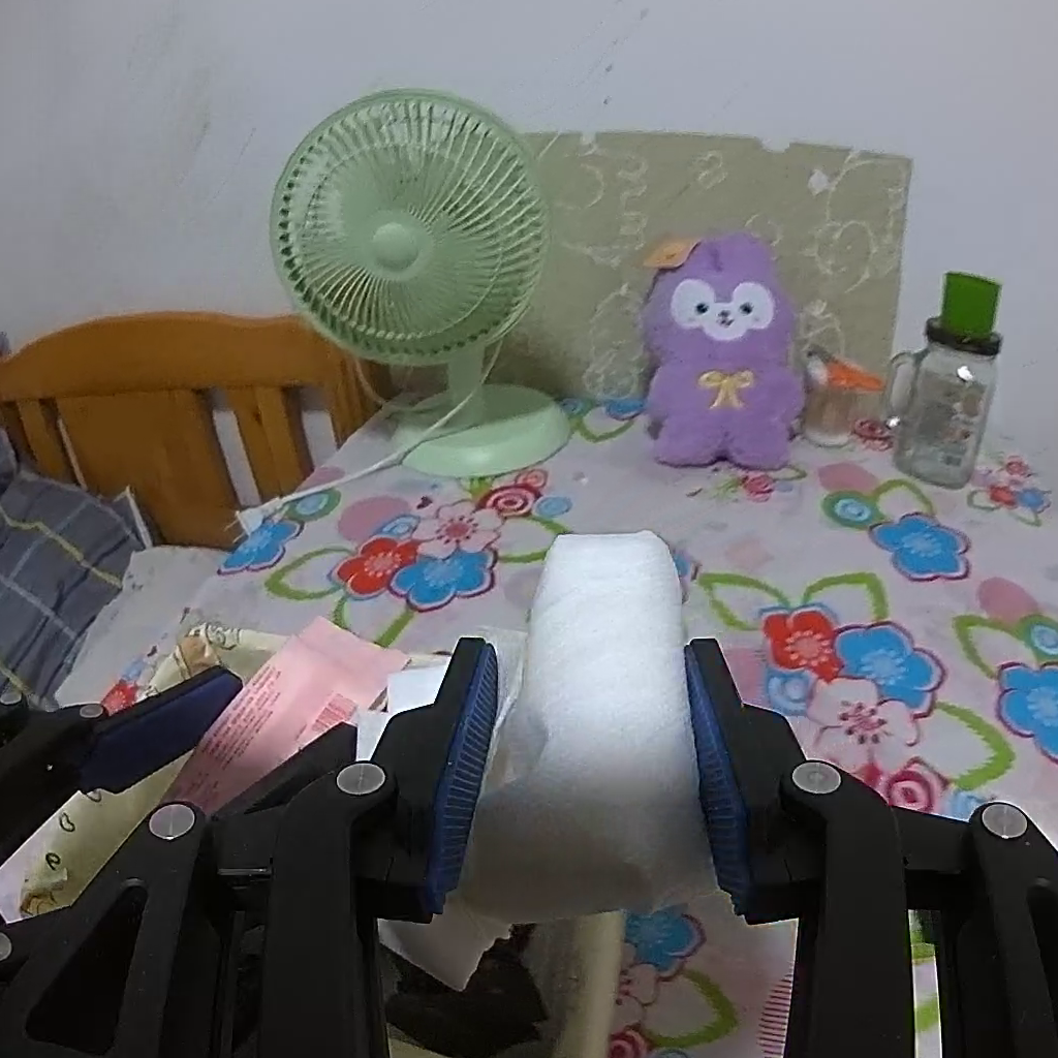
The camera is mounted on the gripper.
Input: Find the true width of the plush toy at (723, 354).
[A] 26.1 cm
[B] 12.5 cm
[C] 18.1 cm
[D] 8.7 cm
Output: [B] 12.5 cm
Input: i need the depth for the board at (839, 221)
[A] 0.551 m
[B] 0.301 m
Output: [A] 0.551 m
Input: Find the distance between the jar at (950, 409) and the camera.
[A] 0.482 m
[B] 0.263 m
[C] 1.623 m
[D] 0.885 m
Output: [A] 0.482 m
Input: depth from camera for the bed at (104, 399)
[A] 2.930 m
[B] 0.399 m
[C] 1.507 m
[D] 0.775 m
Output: [D] 0.775 m
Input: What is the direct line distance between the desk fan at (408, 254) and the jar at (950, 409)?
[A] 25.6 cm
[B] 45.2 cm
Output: [B] 45.2 cm
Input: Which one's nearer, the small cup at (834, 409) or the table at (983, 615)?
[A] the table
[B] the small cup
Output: [A] the table
